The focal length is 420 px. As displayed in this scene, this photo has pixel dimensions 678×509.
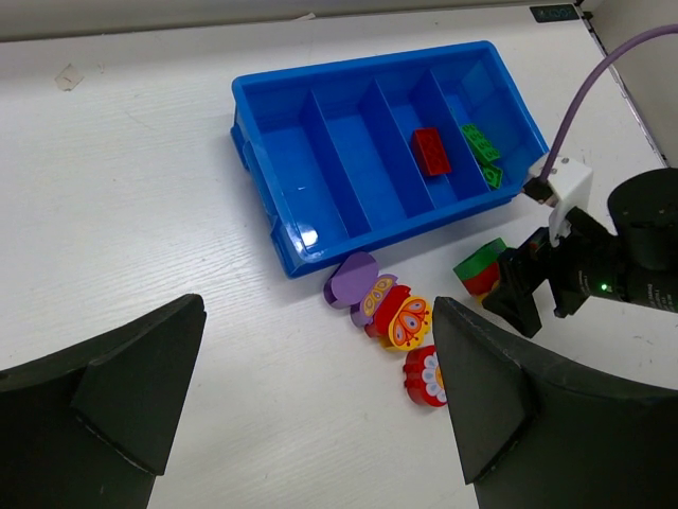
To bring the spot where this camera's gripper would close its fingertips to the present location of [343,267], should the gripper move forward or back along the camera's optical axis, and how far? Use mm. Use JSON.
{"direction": "forward", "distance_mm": 292}

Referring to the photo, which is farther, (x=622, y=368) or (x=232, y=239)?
(x=622, y=368)

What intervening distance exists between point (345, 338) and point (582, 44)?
68.1 cm

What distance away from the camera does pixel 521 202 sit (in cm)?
58.0

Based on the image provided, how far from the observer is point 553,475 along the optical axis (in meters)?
0.069

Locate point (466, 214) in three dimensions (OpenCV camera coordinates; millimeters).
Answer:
(170, -55, 522)

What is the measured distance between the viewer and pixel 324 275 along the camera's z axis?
0.466 m

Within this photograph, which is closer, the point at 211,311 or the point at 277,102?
the point at 211,311

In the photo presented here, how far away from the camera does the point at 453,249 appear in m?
0.526

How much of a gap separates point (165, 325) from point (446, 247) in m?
0.449

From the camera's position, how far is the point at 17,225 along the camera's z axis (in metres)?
0.390

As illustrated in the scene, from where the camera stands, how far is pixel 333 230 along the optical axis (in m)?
0.478

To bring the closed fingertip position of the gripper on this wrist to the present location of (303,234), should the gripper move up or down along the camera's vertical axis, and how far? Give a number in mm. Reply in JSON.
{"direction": "up", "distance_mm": 43}

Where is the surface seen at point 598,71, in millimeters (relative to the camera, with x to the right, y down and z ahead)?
(212, -148, 326)

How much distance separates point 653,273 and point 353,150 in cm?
33.0

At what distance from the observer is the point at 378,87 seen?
0.483 metres

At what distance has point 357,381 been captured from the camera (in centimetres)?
44.4

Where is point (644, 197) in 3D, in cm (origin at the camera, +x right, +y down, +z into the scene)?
(23.1, -4.5, 30.3)

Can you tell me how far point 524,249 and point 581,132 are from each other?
387 millimetres

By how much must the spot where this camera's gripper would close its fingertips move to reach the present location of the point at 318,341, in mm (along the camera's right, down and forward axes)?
(-8, 72, 294)

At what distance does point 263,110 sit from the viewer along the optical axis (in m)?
0.454

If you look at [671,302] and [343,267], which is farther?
[343,267]

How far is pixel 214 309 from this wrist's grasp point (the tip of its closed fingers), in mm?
297

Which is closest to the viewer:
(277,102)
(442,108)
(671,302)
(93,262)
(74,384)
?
(74,384)

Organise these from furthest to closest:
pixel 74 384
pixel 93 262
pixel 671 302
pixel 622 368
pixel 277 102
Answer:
1. pixel 622 368
2. pixel 277 102
3. pixel 93 262
4. pixel 671 302
5. pixel 74 384

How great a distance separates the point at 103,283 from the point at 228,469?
213 millimetres

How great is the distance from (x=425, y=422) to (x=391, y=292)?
148 millimetres
